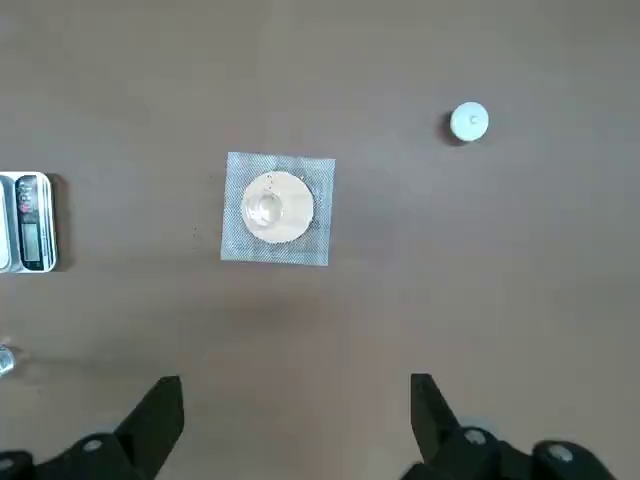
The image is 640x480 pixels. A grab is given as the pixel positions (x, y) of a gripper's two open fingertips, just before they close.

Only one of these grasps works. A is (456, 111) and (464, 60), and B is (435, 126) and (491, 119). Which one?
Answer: B

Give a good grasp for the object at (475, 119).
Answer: [[451, 103], [476, 146]]

